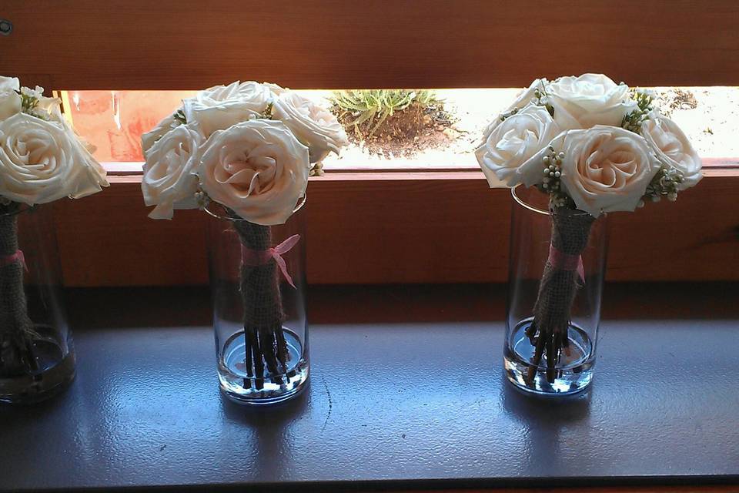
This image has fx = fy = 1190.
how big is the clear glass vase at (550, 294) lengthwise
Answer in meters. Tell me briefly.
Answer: Estimated 0.182 metres.
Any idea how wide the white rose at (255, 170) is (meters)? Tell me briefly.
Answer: My estimate is 0.088 metres.
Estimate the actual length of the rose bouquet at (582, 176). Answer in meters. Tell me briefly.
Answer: About 0.256 metres, I think.
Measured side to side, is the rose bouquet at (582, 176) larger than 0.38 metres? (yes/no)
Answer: no
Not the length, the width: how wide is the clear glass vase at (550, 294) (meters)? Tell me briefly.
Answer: Around 0.086 metres, I'd say.
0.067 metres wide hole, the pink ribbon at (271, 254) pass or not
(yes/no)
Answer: yes
